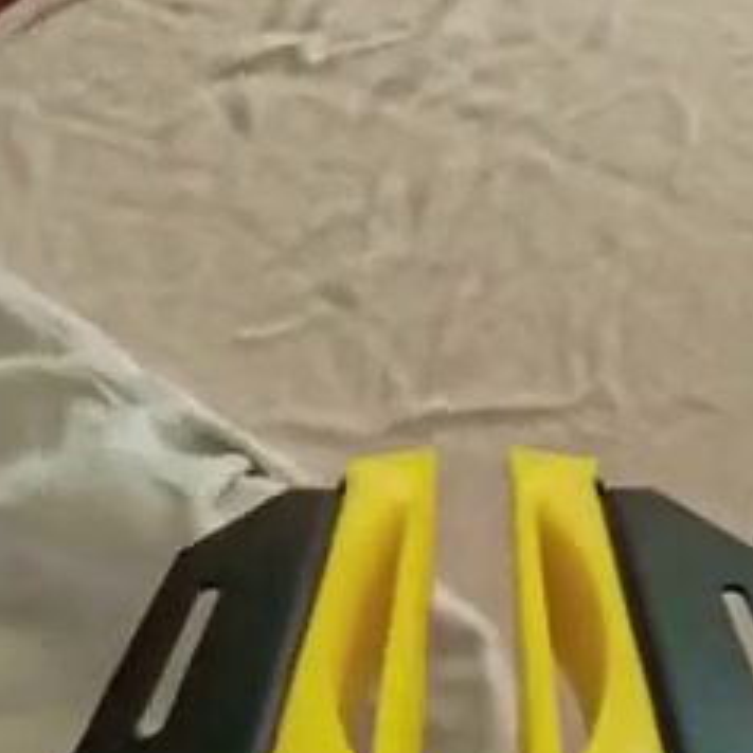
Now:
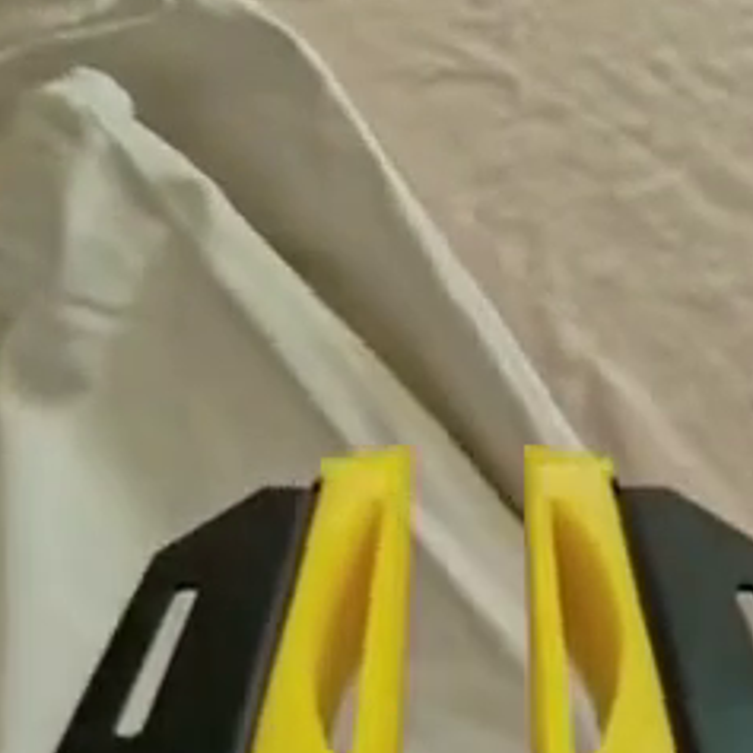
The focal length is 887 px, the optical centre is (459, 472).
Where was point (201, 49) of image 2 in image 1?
hidden
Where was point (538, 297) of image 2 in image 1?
out of view
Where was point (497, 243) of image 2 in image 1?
out of view
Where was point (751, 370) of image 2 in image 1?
out of view
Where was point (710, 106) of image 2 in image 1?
out of view
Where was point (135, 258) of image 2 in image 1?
out of view
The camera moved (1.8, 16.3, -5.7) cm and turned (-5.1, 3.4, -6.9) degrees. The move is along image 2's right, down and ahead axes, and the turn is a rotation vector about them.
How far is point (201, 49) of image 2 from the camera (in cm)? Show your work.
Match in image 1: hidden, so can't triangulate
Depth ≈ 28.1 cm
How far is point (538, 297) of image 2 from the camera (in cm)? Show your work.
Match in image 1: out of view, so can't triangulate
Depth ≈ 28.0 cm
